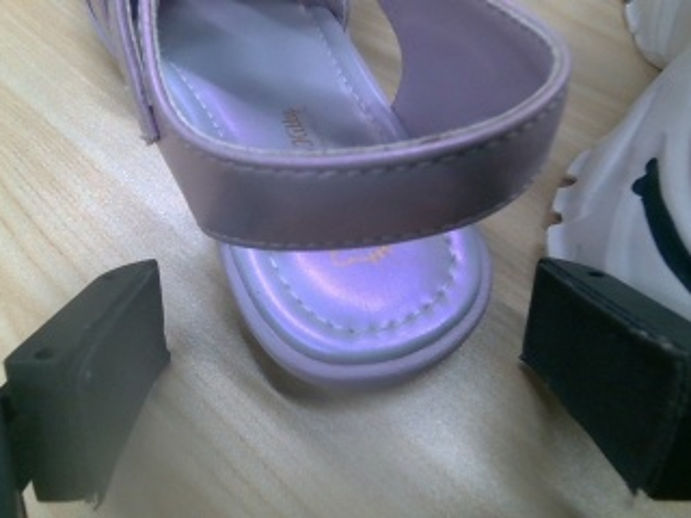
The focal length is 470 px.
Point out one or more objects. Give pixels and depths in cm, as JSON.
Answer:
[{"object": "heel strap", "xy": [355, 184], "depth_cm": 5.0}]

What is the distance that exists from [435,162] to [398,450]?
6.4cm

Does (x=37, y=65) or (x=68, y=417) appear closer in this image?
(x=68, y=417)

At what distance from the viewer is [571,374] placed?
0.265ft

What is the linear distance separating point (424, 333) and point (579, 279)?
0.028 meters

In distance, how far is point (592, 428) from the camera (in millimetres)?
77

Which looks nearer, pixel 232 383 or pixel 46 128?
pixel 232 383

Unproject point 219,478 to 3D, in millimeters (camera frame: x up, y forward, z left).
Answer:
(-42, 88, 24)

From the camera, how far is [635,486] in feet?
0.225

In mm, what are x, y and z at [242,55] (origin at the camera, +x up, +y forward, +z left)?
(48, 108, 24)

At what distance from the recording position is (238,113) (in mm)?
101

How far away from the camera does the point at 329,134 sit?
4.01 inches

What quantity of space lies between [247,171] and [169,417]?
63mm

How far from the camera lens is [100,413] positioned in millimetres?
63

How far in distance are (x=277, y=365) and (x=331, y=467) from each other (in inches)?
0.90

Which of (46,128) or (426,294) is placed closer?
(426,294)

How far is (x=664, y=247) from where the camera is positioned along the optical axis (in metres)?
0.086

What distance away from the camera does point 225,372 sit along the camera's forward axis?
9.8 cm
